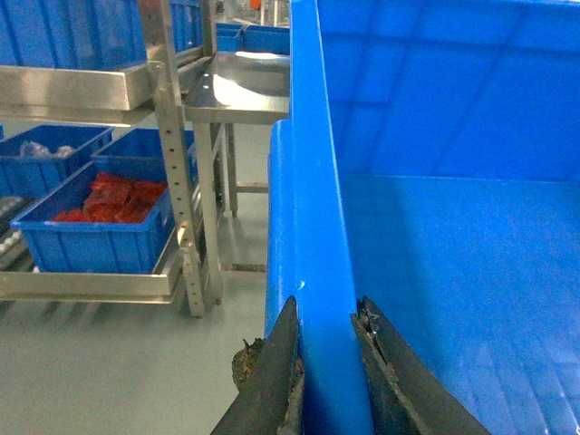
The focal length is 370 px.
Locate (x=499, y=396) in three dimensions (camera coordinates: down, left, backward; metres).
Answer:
(0.109, -0.129, -0.233)

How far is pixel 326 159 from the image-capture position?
119mm

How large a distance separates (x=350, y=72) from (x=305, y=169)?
0.15 metres

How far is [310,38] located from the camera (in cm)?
16.9

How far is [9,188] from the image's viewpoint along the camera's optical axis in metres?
1.33

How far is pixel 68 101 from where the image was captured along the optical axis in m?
0.70

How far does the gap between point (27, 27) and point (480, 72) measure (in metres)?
0.75

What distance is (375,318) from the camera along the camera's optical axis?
83 mm

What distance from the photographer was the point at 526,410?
0.23 meters

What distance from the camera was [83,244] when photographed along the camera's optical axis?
952mm

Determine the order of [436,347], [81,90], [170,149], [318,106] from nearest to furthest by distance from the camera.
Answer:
1. [318,106]
2. [436,347]
3. [81,90]
4. [170,149]

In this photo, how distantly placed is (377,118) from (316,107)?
6.07 inches

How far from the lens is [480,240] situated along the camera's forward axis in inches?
12.06

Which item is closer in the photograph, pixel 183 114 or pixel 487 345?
pixel 487 345

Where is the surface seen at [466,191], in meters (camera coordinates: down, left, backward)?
(-0.032, -0.152, -0.332)

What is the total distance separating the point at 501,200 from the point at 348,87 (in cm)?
18.6

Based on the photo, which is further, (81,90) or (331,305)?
(81,90)
